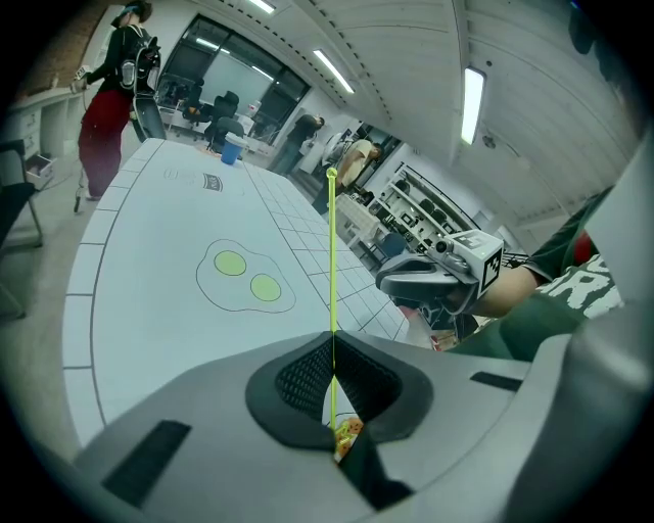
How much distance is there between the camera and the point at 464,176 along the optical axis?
249.8 cm

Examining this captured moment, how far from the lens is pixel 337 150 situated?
5.831 feet

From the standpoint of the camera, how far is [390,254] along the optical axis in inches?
109.73

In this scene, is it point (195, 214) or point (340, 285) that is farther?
point (340, 285)

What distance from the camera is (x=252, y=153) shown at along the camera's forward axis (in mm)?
3560

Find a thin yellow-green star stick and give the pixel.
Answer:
(332, 266)

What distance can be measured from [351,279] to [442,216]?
3137 mm

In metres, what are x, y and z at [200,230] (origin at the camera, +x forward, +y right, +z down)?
(0.212, -0.208, -0.046)

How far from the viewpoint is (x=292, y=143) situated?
120.98 inches

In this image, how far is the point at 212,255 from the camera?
199 millimetres

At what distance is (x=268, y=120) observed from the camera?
3.341 m

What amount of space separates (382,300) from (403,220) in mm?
3083

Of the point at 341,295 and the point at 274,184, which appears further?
the point at 274,184

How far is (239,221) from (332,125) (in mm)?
5598

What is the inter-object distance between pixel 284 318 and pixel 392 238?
118.34 inches

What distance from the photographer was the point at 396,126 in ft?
9.714

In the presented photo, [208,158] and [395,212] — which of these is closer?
[208,158]

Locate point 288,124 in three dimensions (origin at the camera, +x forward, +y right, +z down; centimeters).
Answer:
(358.1, -112.0, -386.9)
